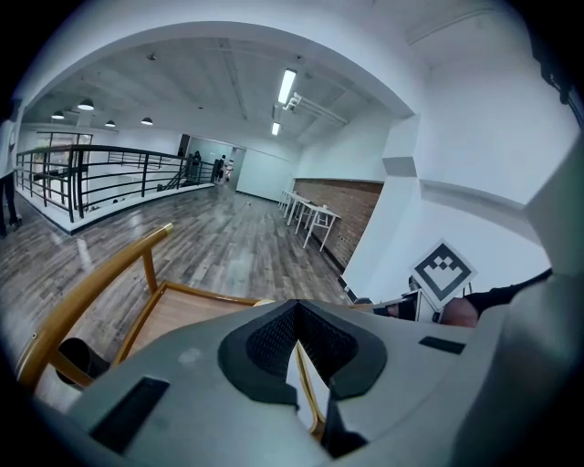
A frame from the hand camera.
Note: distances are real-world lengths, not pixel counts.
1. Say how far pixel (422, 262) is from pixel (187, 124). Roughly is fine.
6.6 m
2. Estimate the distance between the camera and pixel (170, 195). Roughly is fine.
2.7 m
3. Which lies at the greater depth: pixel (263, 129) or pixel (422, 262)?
pixel (263, 129)
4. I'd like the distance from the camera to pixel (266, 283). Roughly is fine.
1.4 m
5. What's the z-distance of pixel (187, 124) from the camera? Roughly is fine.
3.5 m
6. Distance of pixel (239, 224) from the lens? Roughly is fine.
2.6 m
